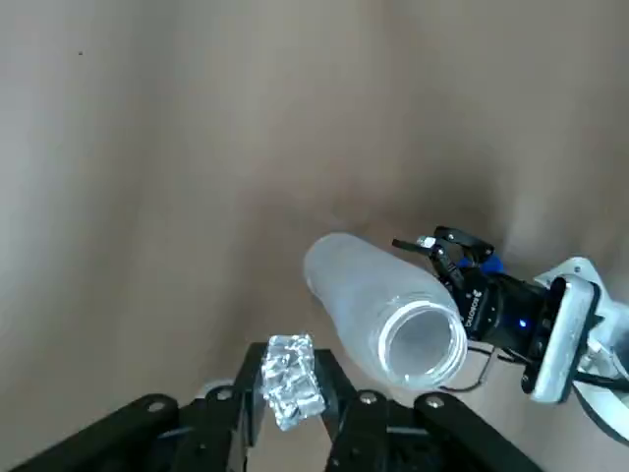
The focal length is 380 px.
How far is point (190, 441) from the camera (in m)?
0.082
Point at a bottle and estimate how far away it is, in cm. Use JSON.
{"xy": [394, 314], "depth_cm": 24.5}
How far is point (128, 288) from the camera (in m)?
0.434
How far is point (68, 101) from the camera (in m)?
0.397
